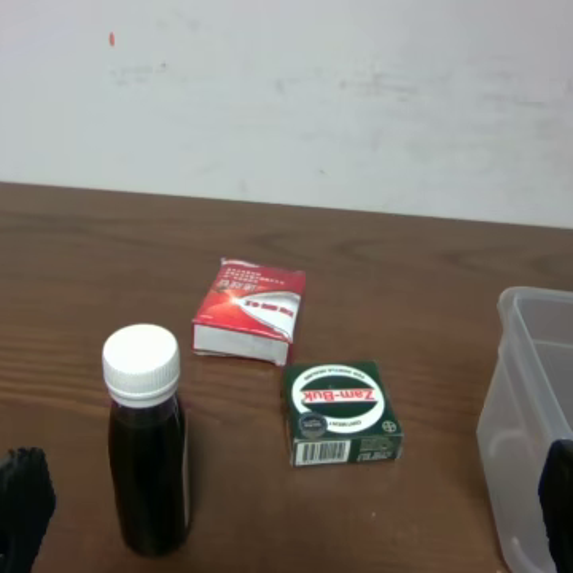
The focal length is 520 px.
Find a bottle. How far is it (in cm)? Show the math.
Position in the image: (147, 436)
Edge pixels: (109, 442), (187, 437)
Apparent size = sqrt((187 - 109)^2 + (442 - 437)^2) = 78 px
Physical size: about 3.2 cm
Depth = focal length * physical size / apparent size = 520 * 3.2 / 78 = 21.3 cm
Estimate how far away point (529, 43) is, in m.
0.513
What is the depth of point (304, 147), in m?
0.581
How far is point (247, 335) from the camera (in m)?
0.355
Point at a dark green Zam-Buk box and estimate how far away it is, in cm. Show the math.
Position in the image: (341, 419)
Edge pixels: (288, 416), (393, 409)
Apparent size = sqrt((393 - 288)^2 + (416 - 409)^2) = 105 px
Physical size: about 6.2 cm
Depth = focal length * physical size / apparent size = 520 * 6.2 / 105 = 30.7 cm
